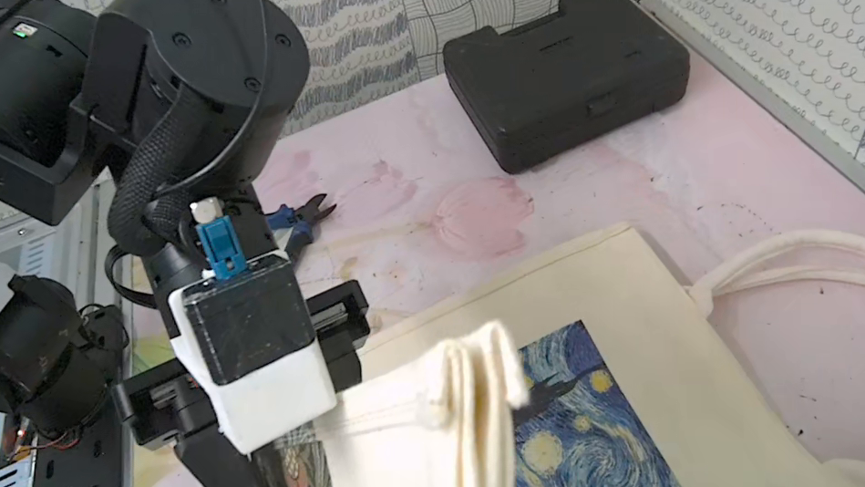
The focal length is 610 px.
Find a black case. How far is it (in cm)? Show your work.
Pixel: (550, 83)
Edge pixels: (468, 113), (661, 28)
Apparent size = √((661 − 468)² + (113 − 28)²) = 211 px
Actual size ≈ 23.3 cm
Distance = focal length × actual size / apparent size = 610 × 23.3 / 211 = 67.4 cm
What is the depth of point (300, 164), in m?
0.745
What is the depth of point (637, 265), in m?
0.544
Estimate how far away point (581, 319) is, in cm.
52.4
